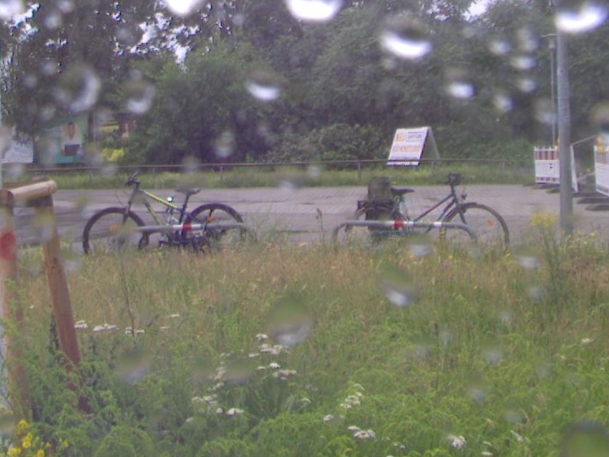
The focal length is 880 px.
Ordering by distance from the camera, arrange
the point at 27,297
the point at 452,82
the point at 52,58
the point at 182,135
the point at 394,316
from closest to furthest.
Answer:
the point at 394,316 < the point at 27,297 < the point at 452,82 < the point at 182,135 < the point at 52,58

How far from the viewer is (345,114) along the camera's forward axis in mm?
42452

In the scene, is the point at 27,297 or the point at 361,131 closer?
the point at 27,297

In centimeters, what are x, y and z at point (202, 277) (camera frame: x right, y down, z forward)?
(-88, 40, 748)

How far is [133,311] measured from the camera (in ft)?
19.8

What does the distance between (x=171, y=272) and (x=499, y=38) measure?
39302 millimetres

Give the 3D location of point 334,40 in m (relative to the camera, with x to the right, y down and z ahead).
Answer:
(1.56, -9.57, 46.23)

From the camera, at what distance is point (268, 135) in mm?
40937

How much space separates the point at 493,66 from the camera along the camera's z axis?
143 feet

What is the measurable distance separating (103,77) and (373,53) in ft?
52.0

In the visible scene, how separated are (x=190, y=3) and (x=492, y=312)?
60.7 metres

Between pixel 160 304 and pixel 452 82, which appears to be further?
pixel 452 82

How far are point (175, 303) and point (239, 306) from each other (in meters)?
0.48

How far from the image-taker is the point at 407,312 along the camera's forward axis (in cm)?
614

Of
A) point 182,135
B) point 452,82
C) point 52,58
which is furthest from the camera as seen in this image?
point 52,58

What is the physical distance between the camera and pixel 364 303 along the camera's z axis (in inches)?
251

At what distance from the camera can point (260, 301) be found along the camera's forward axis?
257 inches

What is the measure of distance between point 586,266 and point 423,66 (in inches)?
1508

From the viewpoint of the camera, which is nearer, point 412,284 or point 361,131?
point 412,284

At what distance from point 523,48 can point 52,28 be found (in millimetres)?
24490

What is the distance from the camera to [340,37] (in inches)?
1824

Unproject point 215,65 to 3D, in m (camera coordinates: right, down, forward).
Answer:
(-4.17, -7.24, 40.10)

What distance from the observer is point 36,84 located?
4775cm
